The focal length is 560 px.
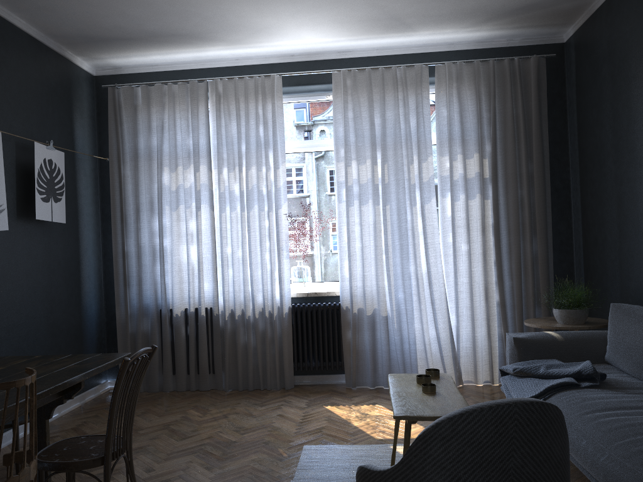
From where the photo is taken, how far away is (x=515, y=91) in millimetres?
4758

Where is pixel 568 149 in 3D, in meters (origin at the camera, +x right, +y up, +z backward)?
(2.17, 0.88, -4.90)

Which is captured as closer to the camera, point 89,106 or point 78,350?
point 78,350

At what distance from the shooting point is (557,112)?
490 cm

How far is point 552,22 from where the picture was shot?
15.0 ft

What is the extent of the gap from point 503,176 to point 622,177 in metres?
1.02

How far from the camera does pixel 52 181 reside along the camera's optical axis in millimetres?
4262

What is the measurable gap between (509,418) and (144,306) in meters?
4.23

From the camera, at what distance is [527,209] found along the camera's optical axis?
4698 millimetres

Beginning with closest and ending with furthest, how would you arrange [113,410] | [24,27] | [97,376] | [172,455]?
[113,410] → [172,455] → [24,27] → [97,376]

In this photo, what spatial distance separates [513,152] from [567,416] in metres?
2.67

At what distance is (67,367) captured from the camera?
252 centimetres

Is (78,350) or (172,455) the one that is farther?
(78,350)

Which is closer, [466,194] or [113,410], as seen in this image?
[113,410]

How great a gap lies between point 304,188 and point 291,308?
1164 millimetres

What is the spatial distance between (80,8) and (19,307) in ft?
7.11

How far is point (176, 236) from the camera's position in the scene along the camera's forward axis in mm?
4985

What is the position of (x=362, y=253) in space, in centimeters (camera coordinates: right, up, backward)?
(36, -3, -483)

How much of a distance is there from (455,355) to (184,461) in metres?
2.48

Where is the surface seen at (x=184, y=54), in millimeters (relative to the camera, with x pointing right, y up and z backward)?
(-1218, 1732, -4944)

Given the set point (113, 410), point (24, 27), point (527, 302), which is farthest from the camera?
point (527, 302)

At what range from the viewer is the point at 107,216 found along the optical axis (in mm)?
5226

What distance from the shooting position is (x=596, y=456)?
222 centimetres
